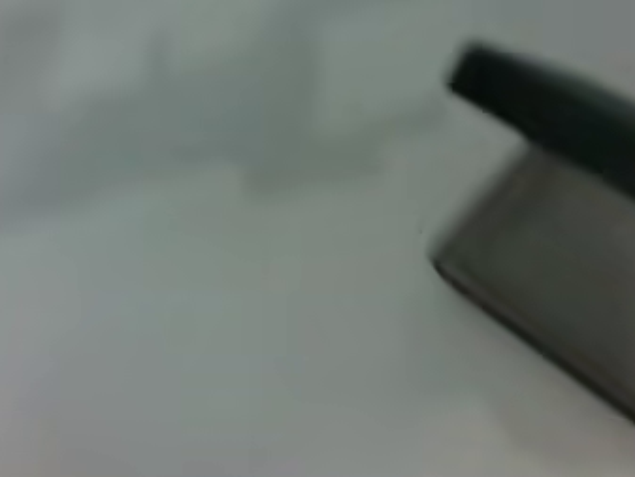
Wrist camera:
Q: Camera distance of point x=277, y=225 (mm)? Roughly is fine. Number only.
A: 435
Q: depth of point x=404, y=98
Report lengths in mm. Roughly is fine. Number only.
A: 436
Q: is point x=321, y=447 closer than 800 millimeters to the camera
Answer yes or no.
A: yes
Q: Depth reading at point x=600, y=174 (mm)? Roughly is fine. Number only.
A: 294
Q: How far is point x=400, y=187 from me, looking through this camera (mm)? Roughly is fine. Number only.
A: 416
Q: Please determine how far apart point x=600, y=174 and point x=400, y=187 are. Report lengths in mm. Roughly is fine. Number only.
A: 129
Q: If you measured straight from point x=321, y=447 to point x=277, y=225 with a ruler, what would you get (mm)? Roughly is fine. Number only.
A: 94
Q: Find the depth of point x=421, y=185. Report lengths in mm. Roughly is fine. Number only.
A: 412
